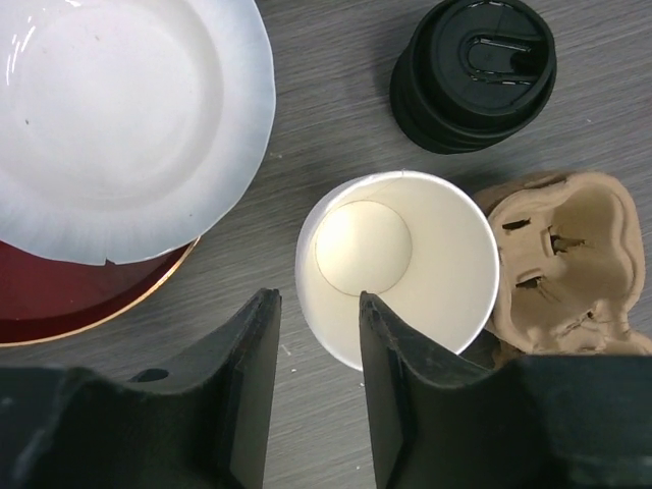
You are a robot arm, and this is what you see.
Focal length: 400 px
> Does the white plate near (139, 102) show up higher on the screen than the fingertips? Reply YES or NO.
YES.
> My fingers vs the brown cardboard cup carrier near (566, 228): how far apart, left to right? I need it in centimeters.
16.8 to the right
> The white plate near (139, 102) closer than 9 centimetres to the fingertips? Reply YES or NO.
NO.
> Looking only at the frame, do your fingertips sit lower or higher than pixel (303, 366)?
Higher.
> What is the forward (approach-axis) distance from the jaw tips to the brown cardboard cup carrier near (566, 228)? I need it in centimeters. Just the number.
9.9
